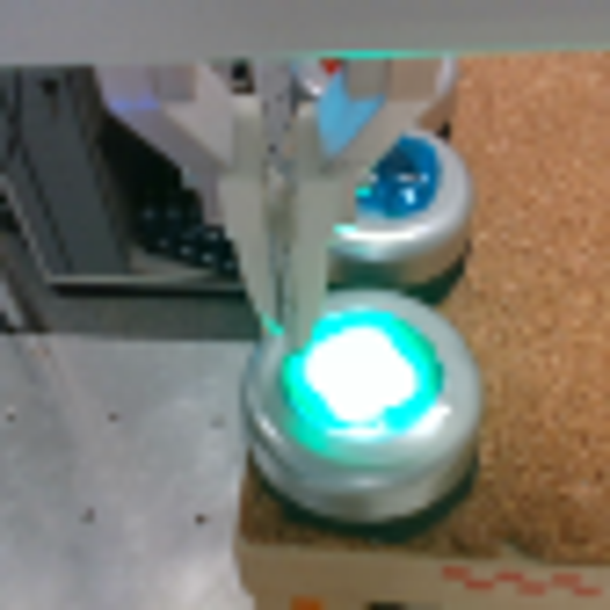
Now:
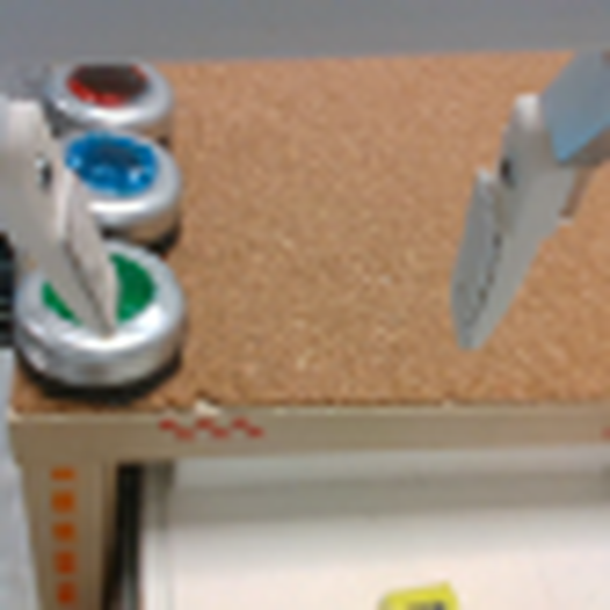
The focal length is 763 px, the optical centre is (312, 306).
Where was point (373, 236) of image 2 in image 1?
out of view
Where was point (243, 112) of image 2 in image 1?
[549, 80]
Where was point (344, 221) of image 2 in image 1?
out of view
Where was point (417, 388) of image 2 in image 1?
out of view
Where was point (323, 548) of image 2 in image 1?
out of view
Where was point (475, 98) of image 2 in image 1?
out of view
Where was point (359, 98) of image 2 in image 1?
out of view
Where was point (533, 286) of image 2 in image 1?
out of view
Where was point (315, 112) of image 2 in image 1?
out of view
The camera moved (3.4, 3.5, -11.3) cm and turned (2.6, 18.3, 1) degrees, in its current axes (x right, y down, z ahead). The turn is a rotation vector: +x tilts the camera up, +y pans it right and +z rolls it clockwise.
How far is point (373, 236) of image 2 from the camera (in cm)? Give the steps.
Match in image 1: out of view, so can't triangulate
Estimated depth ≈ 43.0 cm
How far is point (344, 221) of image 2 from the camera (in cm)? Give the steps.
Match in image 1: out of view, so can't triangulate
Estimated depth ≈ 43.4 cm
